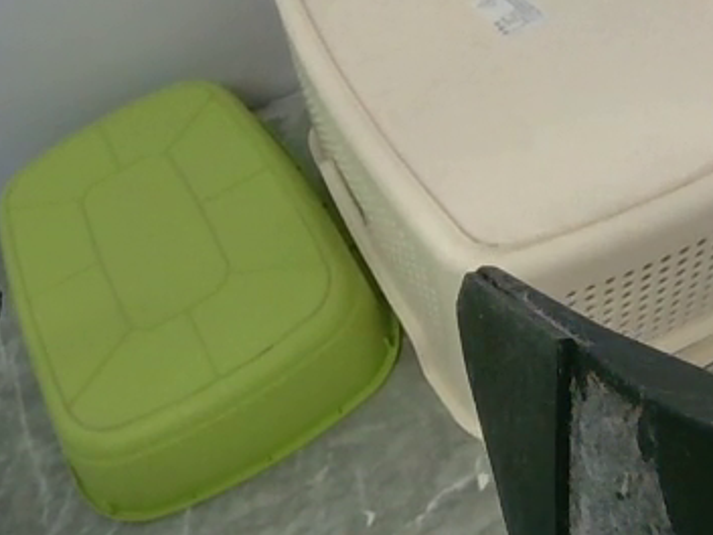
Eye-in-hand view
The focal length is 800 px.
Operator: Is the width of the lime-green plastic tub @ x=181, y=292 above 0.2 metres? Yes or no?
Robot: yes
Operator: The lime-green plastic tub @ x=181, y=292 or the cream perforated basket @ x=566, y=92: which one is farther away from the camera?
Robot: the lime-green plastic tub
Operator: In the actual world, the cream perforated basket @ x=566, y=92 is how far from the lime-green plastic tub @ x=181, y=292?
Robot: approx. 297 millimetres
